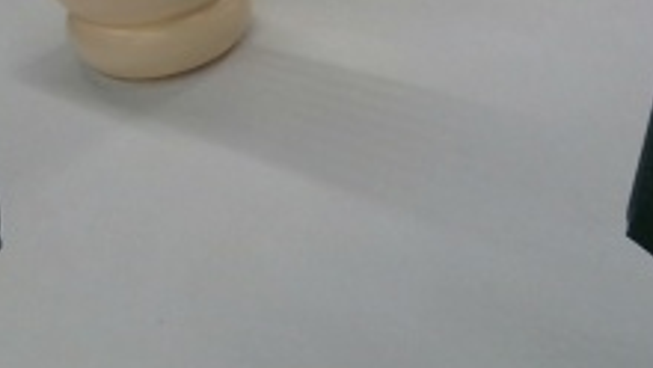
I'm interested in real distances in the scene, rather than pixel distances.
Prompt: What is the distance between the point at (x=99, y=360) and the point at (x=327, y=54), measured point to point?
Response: about 19.2 cm

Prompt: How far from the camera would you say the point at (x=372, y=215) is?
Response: about 24.6 cm

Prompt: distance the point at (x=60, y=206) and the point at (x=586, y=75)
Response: about 23.9 cm

